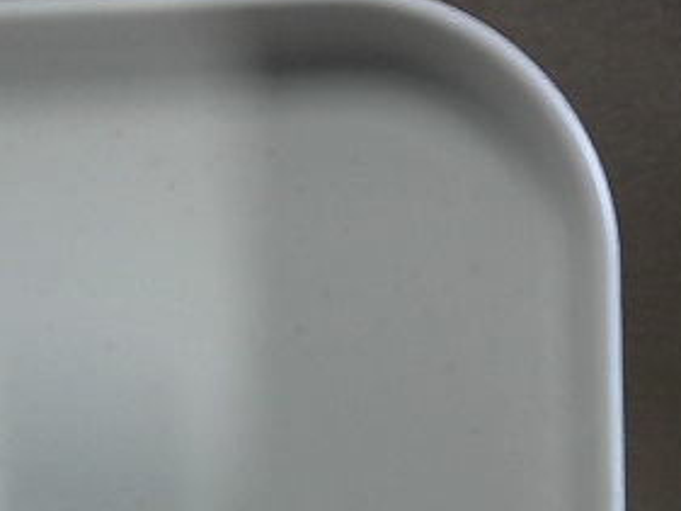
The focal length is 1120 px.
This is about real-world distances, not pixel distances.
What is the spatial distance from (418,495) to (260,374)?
1.05 inches

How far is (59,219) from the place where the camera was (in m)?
0.156

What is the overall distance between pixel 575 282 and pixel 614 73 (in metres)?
0.028

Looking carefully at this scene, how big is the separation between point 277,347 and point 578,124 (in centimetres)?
5.0

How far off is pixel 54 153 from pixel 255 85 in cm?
2.9

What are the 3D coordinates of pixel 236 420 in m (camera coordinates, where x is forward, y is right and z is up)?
(0.154, -0.014, -0.022)

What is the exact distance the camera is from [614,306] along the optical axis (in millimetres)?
140

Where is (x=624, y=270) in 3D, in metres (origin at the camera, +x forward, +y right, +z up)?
(0.146, 0.038, -0.002)

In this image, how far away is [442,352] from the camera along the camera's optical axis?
14.9cm

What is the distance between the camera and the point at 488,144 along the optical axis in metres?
0.146

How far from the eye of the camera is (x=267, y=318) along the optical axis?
0.500 feet

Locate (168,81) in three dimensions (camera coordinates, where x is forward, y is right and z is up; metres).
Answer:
(0.153, -0.023, 0.023)

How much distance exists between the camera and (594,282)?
14.1 centimetres

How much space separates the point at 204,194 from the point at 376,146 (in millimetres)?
24

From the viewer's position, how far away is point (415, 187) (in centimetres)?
14.8

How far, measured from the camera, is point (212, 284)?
0.503 ft

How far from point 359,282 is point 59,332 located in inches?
1.65

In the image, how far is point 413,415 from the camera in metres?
0.150
